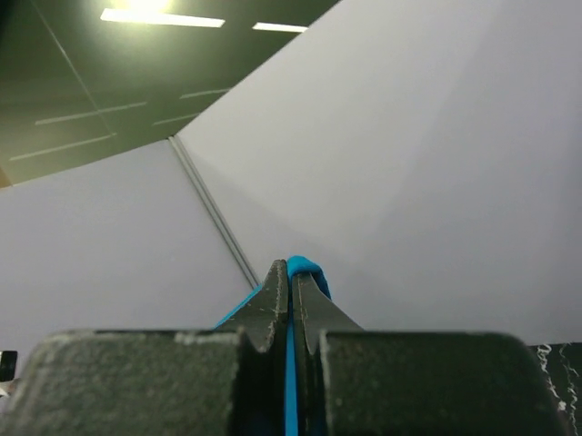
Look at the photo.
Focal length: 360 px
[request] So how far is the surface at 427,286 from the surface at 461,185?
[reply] about 29.2 centimeters
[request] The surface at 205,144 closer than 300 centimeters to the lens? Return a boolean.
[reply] true
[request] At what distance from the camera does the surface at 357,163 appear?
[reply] about 89.5 centimeters
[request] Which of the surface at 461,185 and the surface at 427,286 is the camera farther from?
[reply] the surface at 427,286
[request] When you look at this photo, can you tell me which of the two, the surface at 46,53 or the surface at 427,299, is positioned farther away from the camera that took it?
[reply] the surface at 46,53
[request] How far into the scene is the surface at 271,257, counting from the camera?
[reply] about 118.1 centimeters
